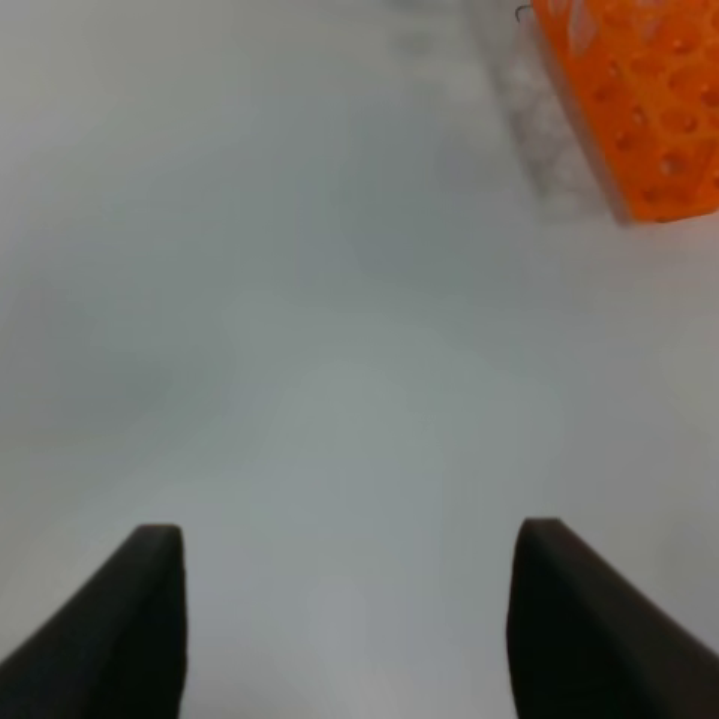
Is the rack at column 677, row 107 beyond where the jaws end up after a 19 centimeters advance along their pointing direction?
yes
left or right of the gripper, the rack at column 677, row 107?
right
